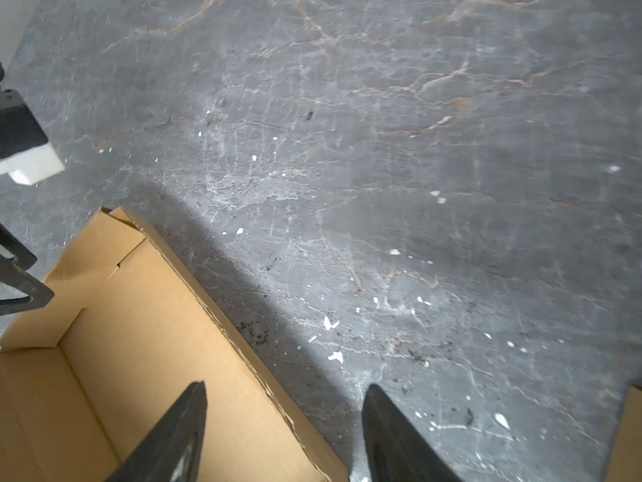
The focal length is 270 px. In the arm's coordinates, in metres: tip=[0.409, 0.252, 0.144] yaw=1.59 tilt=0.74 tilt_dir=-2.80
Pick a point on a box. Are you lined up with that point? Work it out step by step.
Box: pixel (45, 414)
Where the gripper would land if it went straight down: (326, 345)
Error right in the picture ≈ -0.241 m
Error up in the picture ≈ -0.056 m
Picture right, in the arm's axes = (cos(yaw), sin(yaw)) = (cos(1.59), sin(1.59)) = (-0.019, 1.000)
Picture up, in the arm's axes = (-sin(yaw), cos(yaw)) = (-1.000, -0.019)
Move = error right · picture right + error up · picture up = -0.241 · (-0.019, 1.000) + (-0.056) · (-1.000, -0.019) = (0.061, -0.240) m
Target = tip + move = (0.409, 0.252) + (0.061, -0.240) = (0.470, 0.012) m
Length of the move = √(0.061² + (-0.240)²) = 0.248 m
Lined up (within 0.02 m)? 0.248 ≥ 0.02, so no
